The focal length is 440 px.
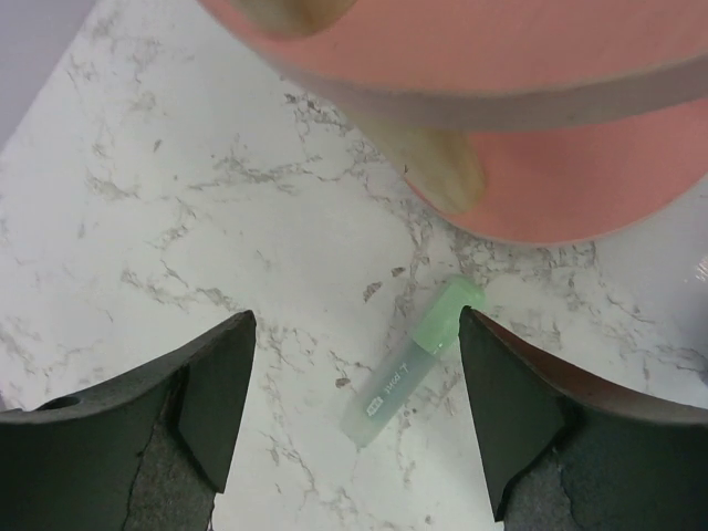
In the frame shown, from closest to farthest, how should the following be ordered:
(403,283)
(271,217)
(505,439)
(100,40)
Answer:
(505,439) → (403,283) → (271,217) → (100,40)

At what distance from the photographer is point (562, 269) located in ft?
0.770

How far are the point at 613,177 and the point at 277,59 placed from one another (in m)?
0.187

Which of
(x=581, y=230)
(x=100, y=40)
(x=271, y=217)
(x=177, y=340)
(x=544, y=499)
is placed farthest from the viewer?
(x=100, y=40)

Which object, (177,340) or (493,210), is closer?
(493,210)

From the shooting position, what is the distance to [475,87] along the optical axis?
0.209ft

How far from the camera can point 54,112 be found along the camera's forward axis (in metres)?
0.419

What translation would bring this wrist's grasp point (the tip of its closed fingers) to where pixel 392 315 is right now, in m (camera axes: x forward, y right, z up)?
(0.121, 0.021, -0.012)

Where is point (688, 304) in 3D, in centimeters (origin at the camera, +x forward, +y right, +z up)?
(21.1, 16.2, -1.9)

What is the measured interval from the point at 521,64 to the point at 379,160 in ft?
0.737

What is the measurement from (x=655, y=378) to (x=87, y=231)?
43.6 cm

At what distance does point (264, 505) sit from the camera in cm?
29.3

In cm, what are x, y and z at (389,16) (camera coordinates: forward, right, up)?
(6.9, 0.5, 4.0)

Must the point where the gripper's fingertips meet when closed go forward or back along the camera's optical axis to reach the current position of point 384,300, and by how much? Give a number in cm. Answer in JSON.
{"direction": "forward", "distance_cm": 12.3}

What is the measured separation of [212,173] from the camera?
33.5 cm

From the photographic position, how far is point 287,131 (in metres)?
0.312

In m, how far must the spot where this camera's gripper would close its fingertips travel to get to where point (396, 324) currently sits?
0.123

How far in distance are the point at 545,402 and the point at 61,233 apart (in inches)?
17.75

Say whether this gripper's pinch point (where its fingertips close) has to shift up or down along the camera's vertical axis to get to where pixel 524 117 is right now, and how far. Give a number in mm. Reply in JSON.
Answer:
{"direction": "up", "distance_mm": 42}

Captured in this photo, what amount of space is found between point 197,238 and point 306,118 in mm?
125

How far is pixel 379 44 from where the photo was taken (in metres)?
0.070

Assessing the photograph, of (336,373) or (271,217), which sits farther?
(271,217)

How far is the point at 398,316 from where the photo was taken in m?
0.268

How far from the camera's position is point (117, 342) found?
1.179ft

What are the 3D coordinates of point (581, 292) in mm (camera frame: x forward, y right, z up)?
(230, 118, -14)

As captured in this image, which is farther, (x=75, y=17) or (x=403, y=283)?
(x=75, y=17)

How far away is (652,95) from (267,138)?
0.946ft
